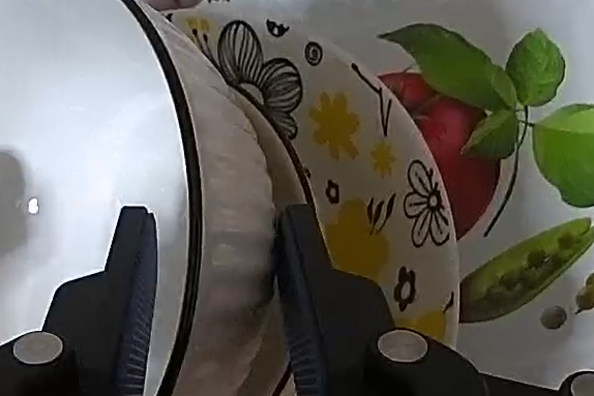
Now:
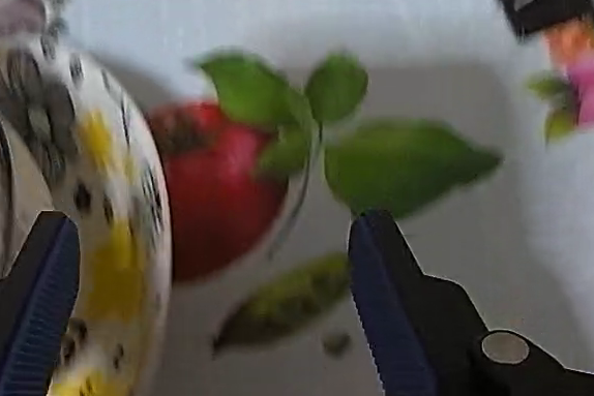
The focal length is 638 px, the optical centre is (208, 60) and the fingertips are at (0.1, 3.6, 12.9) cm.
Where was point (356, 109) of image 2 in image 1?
[556, 91]
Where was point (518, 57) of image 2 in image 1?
out of view
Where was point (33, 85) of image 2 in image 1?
[251, 60]
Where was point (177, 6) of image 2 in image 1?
out of view
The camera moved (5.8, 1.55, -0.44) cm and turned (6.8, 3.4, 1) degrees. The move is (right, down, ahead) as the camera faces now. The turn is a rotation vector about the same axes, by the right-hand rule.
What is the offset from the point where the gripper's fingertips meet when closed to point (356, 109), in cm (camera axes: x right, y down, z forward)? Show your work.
Match in image 1: (556, 91)
Lens distortion: too large to triangulate
Depth: about 19.8 cm
Right of the camera = (x - centre x) * depth / focal length = (356 - 208) * 19.8 / 638 = 4.6 cm
Down from the camera = (y - centre y) * depth / focal length = (109 - 60) * 19.8 / 638 = 1.5 cm
From the fingertips = (right, down, depth) - fingertips = (4.6, 1.5, 19.8) - (0.1, 3.6, 12.9) = (4.5, -2.1, 6.9) cm
Would the fingertips close on that exact spot? no
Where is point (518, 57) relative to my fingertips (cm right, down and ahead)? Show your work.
Match in image 1: out of view, so can't triangulate
Depth: about 18.7 cm
Right of the camera: about 9.9 cm
Down from the camera: about -0.1 cm
From the fingertips = (right, down, depth) - fingertips = (9.9, -0.1, 18.7) - (0.1, 3.6, 12.9) = (9.8, -3.7, 5.8) cm
Would the fingertips close on that exact spot? no
